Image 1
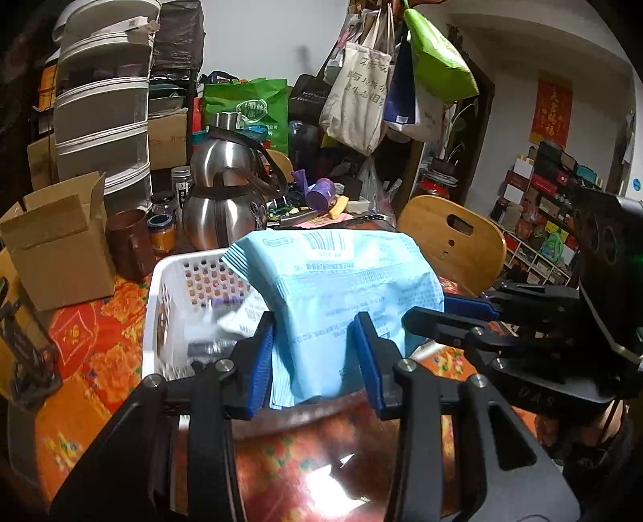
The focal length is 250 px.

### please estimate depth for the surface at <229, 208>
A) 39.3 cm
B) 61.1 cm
A

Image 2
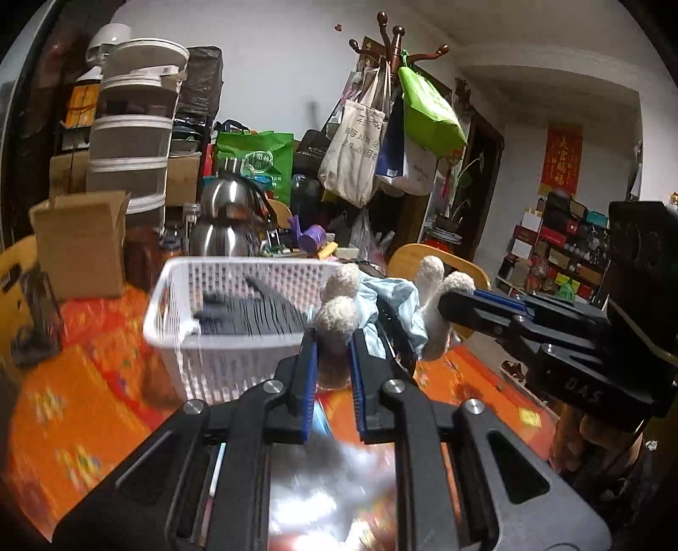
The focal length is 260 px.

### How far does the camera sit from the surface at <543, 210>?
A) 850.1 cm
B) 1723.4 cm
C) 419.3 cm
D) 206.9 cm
D

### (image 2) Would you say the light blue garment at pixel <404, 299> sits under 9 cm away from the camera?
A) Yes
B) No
B

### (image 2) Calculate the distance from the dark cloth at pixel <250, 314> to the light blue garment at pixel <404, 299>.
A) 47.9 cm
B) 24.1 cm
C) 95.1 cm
B

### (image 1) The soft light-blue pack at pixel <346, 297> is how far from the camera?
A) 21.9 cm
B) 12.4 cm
B

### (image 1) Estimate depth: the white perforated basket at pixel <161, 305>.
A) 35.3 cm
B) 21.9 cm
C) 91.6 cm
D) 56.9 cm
B

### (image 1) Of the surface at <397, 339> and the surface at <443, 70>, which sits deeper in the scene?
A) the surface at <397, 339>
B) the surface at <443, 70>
B

